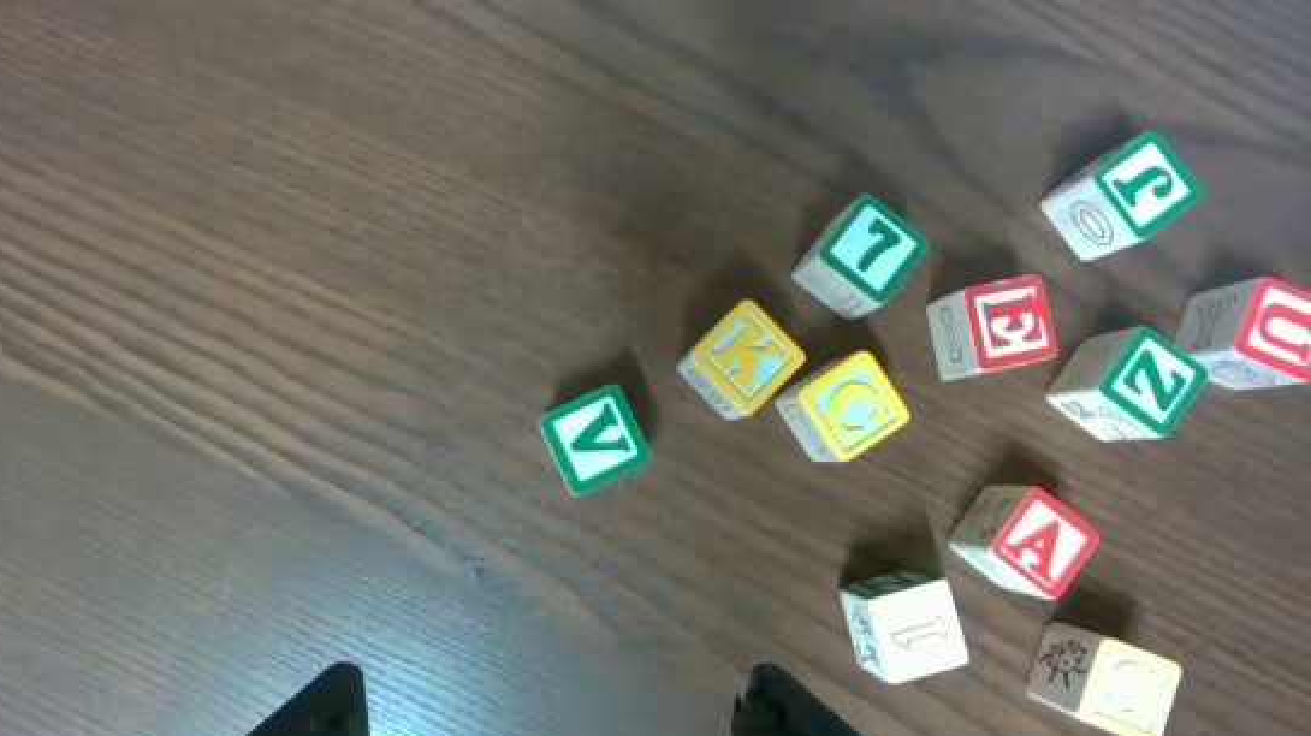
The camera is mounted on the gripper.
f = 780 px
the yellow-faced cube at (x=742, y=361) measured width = 34 millimeters
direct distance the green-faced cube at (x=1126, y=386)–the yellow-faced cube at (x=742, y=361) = 136 millimeters
